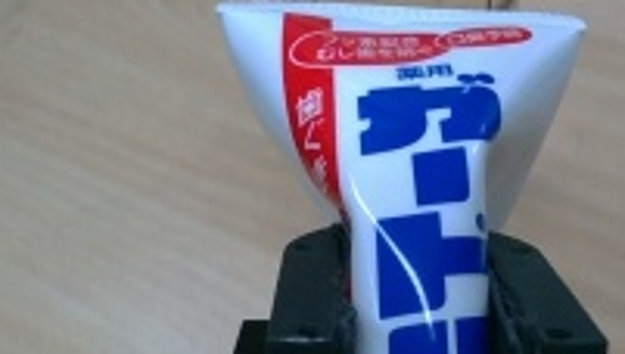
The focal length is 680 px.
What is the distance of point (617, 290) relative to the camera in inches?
9.28

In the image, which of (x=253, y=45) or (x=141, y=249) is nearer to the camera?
(x=253, y=45)

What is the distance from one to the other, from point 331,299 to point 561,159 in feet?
0.734

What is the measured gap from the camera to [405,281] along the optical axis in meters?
0.086

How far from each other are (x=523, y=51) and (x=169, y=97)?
0.866 feet

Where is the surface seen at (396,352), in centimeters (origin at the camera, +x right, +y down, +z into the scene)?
(1.1, 2.2, 8.2)

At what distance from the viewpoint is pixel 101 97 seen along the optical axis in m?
0.362

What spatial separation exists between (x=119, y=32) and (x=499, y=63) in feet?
1.075

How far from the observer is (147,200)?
30.8 cm

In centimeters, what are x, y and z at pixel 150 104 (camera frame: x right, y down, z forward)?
(-8.1, -3.6, 35.2)

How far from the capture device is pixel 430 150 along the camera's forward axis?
94 millimetres

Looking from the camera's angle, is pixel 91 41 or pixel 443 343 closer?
pixel 443 343

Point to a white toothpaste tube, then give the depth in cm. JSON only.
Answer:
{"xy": [424, 225], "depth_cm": 8.9}

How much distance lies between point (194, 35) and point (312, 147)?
299mm

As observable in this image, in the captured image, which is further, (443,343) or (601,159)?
(601,159)

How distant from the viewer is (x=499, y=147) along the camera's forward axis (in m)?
0.100

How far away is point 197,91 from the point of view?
352mm

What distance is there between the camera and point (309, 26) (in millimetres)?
123
